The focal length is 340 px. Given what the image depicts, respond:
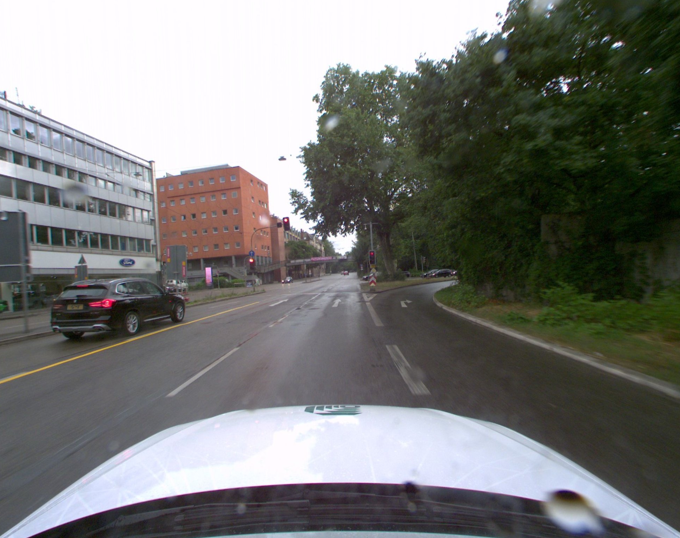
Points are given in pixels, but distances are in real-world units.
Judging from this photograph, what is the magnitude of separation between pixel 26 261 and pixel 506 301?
17488mm

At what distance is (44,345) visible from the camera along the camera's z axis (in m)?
8.24

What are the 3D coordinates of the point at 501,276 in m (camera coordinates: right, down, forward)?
(7.40, 0.35, 15.99)

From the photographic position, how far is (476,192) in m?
10.9

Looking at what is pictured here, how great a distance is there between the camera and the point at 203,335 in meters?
8.81

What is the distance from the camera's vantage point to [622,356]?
5.38 metres

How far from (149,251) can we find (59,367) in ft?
129

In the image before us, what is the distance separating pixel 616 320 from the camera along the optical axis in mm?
6764

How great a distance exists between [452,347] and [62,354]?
331 inches

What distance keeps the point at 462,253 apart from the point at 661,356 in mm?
12774

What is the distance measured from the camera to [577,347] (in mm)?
6227

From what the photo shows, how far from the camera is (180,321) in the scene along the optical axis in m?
12.3

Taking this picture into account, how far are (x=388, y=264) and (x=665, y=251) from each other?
35474 millimetres

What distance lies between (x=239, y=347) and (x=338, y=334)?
8.21 feet

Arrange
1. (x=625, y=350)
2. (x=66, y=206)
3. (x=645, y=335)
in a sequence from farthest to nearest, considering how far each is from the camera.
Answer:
(x=66, y=206), (x=645, y=335), (x=625, y=350)

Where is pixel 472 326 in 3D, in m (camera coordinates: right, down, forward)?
(3.72, 1.60, 9.75)

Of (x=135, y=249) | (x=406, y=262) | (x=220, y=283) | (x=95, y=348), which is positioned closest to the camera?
(x=95, y=348)

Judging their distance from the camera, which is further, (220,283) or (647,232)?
(220,283)

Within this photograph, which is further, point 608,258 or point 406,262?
point 406,262

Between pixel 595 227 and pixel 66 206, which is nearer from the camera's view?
pixel 595 227

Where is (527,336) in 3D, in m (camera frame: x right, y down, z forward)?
(4.01, 1.44, 7.47)

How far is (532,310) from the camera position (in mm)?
9906

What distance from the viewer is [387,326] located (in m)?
9.78
